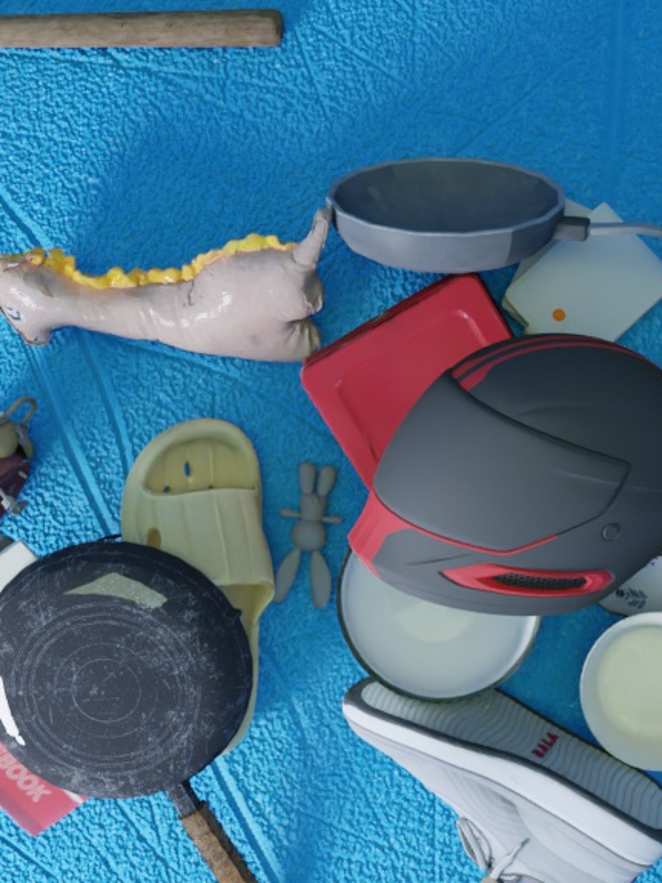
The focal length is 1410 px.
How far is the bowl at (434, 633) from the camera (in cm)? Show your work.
Edge pixels: (337, 589), (527, 654)
Physical size across the line of sight ≈ 15.2 cm
Size in the image = √((527 − 337)² + (654 − 589)²) = 201 px
Distance = focal length × physical size ÷ size in the image = 1410 × 15.2 ÷ 201 = 106.6 cm
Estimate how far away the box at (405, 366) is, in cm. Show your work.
Edge pixels: (328, 428), (503, 317)
Physical size across the line of sight ≈ 15.7 cm
Size in the image = √((503 − 328)² + (428 − 317)²) = 207 px
Distance = focal length × physical size ÷ size in the image = 1410 × 15.7 ÷ 207 = 106.9 cm
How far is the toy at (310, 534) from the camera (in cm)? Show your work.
Edge pixels: (330, 466), (315, 607)
Physical size across the line of sight ≈ 11.1 cm
Size in the image = √((330 − 315)² + (607 − 466)²) = 142 px
Distance = focal length × physical size ÷ size in the image = 1410 × 11.1 ÷ 142 = 110.2 cm
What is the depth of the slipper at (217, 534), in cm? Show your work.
Edge pixels: (189, 419), (230, 748)
Physical size across the line of sight ≈ 25.0 cm
Size in the image = √((230 − 189)² + (748 − 419)²) = 332 px
Distance = focal length × physical size ÷ size in the image = 1410 × 25.0 ÷ 332 = 106.2 cm
